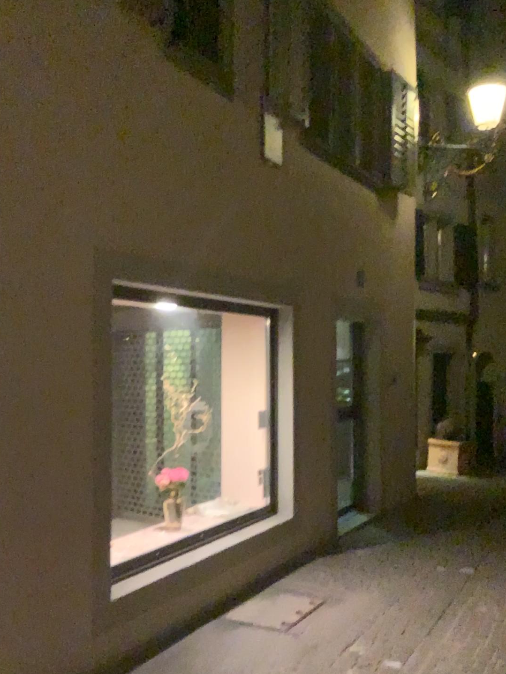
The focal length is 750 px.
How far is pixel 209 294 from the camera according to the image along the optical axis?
16.2ft

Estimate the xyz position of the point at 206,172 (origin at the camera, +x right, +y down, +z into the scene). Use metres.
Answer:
(-0.30, -1.07, 4.91)

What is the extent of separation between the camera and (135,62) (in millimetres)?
4226

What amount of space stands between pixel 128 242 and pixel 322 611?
270cm

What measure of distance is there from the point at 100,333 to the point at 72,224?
1.84 ft

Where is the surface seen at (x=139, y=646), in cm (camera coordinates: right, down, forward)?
(-63, 172, 414)

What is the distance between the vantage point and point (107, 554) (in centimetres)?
404

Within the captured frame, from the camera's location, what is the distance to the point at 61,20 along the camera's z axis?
12.0 ft

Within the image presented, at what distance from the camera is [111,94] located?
4004mm

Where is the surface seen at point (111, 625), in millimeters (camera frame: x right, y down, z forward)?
(-744, 1513, 3899)

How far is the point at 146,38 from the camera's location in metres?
4.34

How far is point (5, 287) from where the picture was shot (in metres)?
3.31

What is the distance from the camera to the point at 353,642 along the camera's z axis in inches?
172

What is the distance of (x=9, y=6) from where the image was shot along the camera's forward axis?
3331mm
